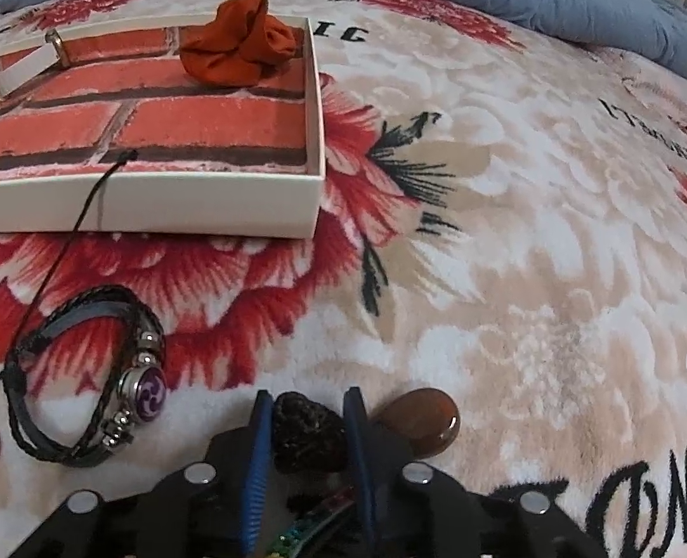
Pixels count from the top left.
### Which is farther out, the spot at pixel (x=518, y=26) or the spot at pixel (x=545, y=467)? Return JSON.
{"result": "spot at pixel (x=518, y=26)"}

### Find the distance between the spot at pixel (x=594, y=206) and the camera. Answer in centimetres. Return JSON.
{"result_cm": 22.7}

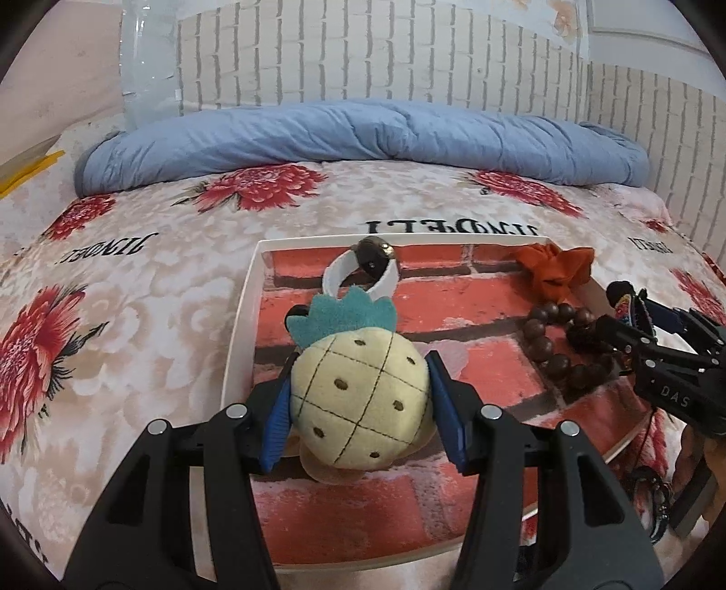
### Which is farther out, the spot at pixel (x=166, y=217) or the spot at pixel (x=311, y=158)? Return JSON.
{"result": "spot at pixel (x=311, y=158)"}

### Find the distance between the spot at pixel (x=456, y=301) and the camera. Answer in centimetres. Return JSON.
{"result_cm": 23.3}

